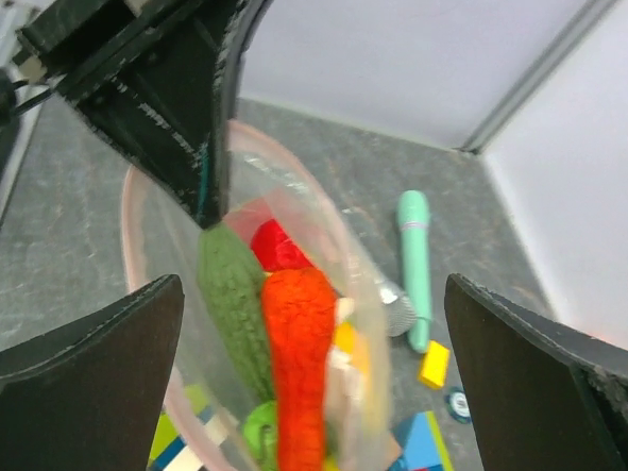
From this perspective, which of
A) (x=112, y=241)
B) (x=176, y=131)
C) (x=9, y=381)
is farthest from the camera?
(x=112, y=241)

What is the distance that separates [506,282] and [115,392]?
2.153ft

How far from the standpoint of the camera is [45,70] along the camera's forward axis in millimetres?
160

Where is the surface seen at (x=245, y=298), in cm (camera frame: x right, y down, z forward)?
(-3.4, 3.1, 23.1)

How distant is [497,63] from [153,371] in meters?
0.804

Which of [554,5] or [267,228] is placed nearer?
[267,228]

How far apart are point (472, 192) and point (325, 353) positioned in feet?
2.062

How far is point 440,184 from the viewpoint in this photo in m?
0.752

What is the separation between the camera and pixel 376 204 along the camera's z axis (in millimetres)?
656

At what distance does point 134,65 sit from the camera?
0.179m

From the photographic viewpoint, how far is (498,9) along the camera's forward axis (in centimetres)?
68.7

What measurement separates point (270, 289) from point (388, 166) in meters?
0.536

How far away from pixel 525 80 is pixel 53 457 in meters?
0.882

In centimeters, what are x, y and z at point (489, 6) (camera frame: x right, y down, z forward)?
(26.5, -34.5, 68.1)

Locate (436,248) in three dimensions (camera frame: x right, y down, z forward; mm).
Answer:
(174, 18, 651)

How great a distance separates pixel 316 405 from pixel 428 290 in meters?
0.361

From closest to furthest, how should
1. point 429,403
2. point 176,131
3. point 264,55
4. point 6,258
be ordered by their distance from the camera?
point 176,131 < point 6,258 < point 429,403 < point 264,55

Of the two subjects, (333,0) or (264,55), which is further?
(264,55)

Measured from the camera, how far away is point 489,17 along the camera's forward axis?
0.697 meters

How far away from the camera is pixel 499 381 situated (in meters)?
0.105

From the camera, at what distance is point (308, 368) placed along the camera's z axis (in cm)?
21.7

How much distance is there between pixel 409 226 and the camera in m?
0.604

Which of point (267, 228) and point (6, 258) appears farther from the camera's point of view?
point (6, 258)
